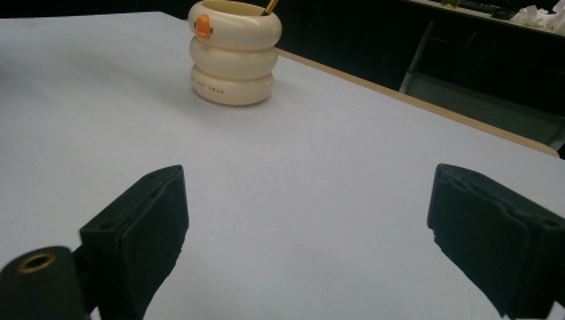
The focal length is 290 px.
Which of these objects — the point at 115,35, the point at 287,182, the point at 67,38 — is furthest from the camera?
the point at 115,35

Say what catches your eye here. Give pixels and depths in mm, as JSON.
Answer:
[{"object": "holder", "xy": [233, 56], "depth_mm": 305}]

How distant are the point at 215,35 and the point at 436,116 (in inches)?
12.77

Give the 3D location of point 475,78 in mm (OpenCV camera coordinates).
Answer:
(1013, -429, 1508)

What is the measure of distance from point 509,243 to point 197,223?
0.17 m

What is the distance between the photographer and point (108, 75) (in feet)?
1.19

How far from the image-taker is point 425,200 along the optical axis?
25.6 cm

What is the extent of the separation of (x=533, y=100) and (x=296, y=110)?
5.331 feet

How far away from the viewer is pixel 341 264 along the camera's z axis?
18.9 centimetres

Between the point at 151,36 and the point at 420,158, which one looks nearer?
the point at 420,158

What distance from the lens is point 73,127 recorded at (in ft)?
0.87

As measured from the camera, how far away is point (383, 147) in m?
0.32

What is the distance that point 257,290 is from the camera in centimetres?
16.6

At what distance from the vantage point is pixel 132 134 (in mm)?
270

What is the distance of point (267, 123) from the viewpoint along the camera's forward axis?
324 mm

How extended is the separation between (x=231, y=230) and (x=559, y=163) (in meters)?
0.41

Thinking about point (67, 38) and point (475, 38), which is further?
point (475, 38)

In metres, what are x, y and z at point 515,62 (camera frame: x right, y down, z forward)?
(1.121, -0.470, 1.382)
